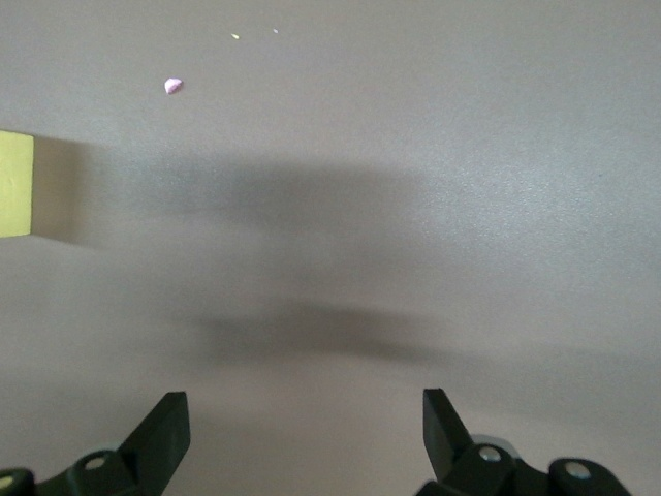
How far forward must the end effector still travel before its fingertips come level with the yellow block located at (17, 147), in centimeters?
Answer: 9.2 centimeters.
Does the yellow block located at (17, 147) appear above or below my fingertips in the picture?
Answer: Above.
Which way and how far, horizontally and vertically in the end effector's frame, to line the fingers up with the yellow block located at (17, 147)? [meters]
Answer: 0.180 meters left; 0.112 meters up.
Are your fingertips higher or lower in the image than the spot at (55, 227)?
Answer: Lower.
